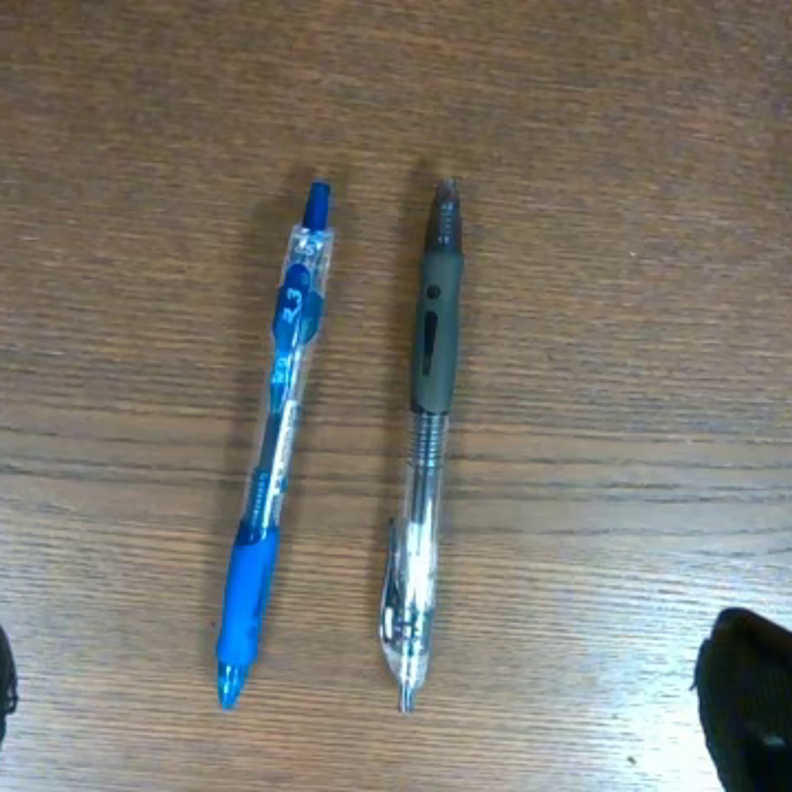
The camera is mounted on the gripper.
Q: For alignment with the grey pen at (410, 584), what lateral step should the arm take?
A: Right by 1.3 cm
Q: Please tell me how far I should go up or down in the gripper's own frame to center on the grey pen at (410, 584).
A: Down by 5.7 cm
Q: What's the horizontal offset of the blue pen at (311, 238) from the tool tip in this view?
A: Left by 1.2 cm
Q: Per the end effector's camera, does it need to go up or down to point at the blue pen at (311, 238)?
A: Up
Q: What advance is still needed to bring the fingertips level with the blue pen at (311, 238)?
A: 9.9 cm
